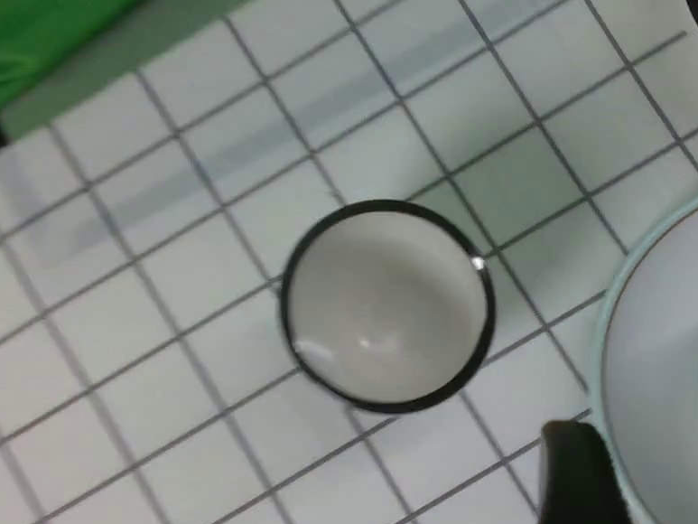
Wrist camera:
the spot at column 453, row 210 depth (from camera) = 35.3cm
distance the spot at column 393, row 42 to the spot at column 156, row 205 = 12.7cm
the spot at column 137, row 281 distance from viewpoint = 37.0cm
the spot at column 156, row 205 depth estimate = 37.1cm
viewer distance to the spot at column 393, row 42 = 36.2cm
